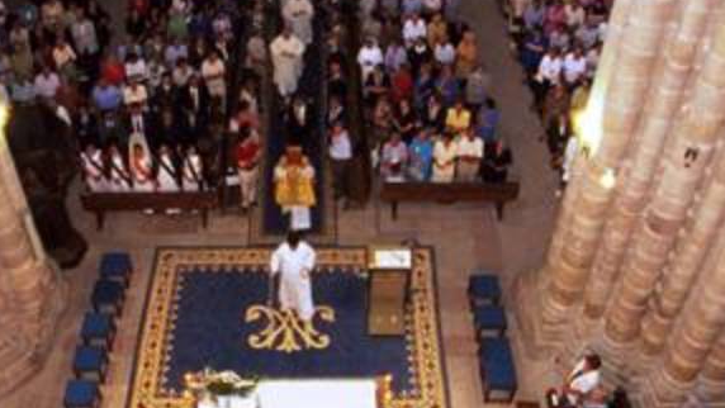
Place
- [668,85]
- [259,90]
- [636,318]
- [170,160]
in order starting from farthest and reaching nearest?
[259,90]
[170,160]
[636,318]
[668,85]

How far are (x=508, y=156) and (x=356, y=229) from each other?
2.61 metres

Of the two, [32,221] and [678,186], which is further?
[32,221]

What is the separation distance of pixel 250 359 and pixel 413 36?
7048mm

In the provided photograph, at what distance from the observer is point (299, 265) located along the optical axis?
1269cm

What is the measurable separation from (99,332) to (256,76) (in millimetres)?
5834

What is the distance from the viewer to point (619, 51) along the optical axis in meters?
10.5

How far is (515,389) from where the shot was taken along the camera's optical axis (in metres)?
12.6

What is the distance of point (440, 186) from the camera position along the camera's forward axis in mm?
15106

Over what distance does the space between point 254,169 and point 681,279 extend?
662 centimetres

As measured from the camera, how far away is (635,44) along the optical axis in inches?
400

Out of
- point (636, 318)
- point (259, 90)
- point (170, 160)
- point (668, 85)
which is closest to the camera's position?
point (668, 85)

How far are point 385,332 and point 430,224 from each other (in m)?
2.53

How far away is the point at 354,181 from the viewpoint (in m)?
15.4

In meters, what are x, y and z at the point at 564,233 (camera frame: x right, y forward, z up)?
(2.55, 12.42, -0.40)

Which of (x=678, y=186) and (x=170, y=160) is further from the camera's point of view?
(x=170, y=160)

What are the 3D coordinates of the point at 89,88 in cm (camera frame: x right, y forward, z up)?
(-502, 1730, 212)

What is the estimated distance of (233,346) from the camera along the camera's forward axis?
13.3 meters

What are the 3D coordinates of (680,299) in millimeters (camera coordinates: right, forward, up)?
(3704, 11522, -1145)

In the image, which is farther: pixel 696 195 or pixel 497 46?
pixel 497 46

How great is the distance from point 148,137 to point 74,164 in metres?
1.60

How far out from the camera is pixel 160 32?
17592mm

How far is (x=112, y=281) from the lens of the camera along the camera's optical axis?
534 inches
